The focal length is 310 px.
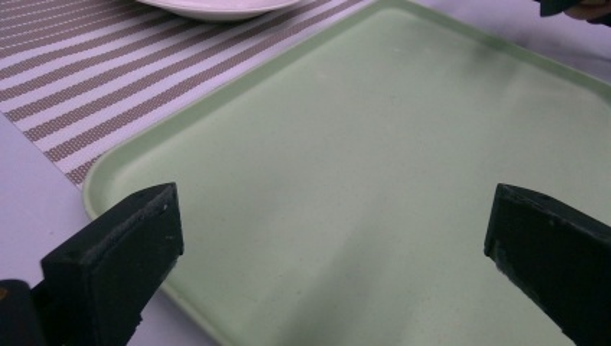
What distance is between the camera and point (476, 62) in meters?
0.31

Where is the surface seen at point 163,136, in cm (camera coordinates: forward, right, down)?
(19.2, -8.7, -2.3)

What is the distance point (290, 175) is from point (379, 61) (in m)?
0.16

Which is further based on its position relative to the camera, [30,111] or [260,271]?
[30,111]

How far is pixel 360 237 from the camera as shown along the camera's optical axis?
173 millimetres

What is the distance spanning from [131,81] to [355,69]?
17.8 cm

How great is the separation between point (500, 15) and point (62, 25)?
475 mm

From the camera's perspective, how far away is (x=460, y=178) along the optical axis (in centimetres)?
21.1

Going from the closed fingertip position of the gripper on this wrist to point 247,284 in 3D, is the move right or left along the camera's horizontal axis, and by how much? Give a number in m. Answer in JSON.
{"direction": "left", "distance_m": 0.037}

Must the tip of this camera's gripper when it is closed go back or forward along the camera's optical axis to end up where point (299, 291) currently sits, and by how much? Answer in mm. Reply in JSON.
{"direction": "forward", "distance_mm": 36}

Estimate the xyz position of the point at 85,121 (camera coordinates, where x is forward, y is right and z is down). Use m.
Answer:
(0.200, -0.141, -0.033)

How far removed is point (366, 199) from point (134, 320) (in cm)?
14.4

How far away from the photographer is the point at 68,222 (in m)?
0.16

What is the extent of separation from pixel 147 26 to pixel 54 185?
0.17 meters

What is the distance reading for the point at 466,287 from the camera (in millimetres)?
163

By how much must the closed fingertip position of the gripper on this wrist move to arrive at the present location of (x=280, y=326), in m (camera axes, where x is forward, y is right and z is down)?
(0.025, -0.021, 0.061)

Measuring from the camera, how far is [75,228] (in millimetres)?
157

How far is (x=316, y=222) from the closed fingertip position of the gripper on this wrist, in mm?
64

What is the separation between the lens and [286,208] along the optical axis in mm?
178

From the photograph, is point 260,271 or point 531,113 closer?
point 260,271

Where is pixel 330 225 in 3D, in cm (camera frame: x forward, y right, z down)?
(17.5, 1.4, 2.9)

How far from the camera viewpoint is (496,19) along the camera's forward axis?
0.38 m

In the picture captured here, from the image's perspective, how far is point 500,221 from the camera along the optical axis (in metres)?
0.08

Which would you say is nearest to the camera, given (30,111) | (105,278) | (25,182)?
(105,278)

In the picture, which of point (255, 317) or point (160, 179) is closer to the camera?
point (255, 317)

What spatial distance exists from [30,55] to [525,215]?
31.6 centimetres

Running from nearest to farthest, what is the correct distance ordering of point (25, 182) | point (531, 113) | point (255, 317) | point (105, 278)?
point (105, 278), point (255, 317), point (25, 182), point (531, 113)
